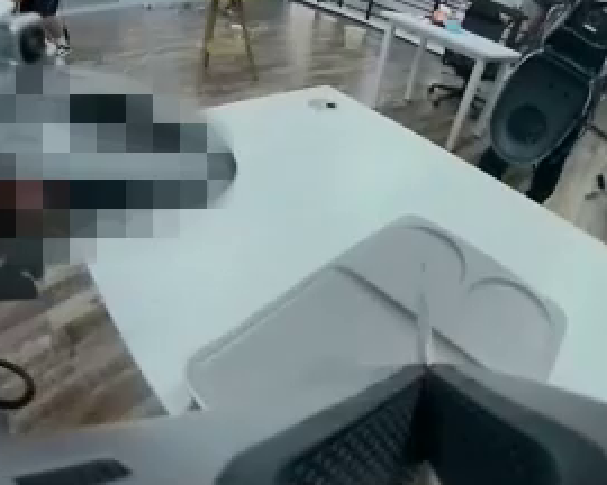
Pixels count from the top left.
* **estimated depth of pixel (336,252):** 41.5 centimeters.
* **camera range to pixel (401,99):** 270.5 centimeters.
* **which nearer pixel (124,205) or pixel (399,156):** Pixel (124,205).
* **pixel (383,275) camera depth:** 27.6 centimeters.
